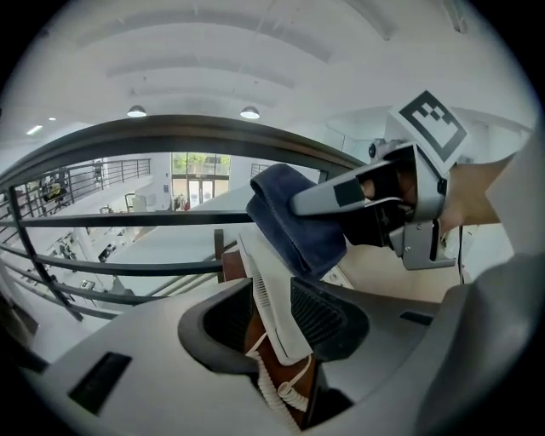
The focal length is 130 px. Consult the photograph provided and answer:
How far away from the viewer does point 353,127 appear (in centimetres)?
343.3

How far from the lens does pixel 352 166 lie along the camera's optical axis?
0.39 m

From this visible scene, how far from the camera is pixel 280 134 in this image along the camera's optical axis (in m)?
0.25

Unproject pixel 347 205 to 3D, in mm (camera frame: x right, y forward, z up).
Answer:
(62, 100, 11)

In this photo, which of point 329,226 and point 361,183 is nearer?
point 361,183

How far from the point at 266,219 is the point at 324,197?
0.08 meters

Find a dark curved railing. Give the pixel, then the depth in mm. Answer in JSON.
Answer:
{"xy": [169, 137], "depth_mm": 179}

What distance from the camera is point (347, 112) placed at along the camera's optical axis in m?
2.39

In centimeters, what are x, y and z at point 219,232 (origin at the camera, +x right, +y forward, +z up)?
(-88.6, 199.6, -21.3)

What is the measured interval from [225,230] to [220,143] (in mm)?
2032

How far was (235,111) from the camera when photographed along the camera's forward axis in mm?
4818

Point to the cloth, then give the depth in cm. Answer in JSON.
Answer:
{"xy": [293, 216], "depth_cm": 13.8}

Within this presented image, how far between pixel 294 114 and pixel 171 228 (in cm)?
524.3

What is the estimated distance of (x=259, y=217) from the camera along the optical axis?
16.5 centimetres

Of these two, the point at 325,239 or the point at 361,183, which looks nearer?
the point at 361,183

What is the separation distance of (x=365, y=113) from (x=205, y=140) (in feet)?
12.99

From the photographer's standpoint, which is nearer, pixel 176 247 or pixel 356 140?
pixel 176 247

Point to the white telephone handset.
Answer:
(269, 293)

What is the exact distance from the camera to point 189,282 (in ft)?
7.58

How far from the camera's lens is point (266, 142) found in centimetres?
24.9
